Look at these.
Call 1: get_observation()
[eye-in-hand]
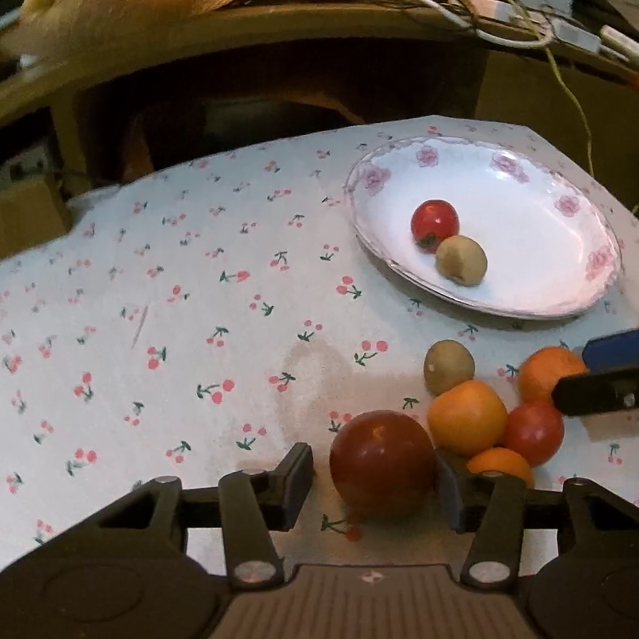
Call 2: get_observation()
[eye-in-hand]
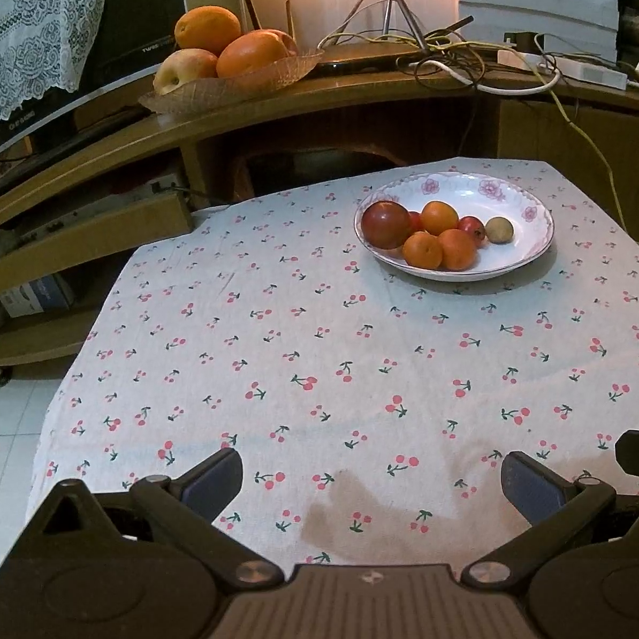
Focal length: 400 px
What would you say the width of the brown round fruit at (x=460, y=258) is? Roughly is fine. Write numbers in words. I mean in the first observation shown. Three centimetres.
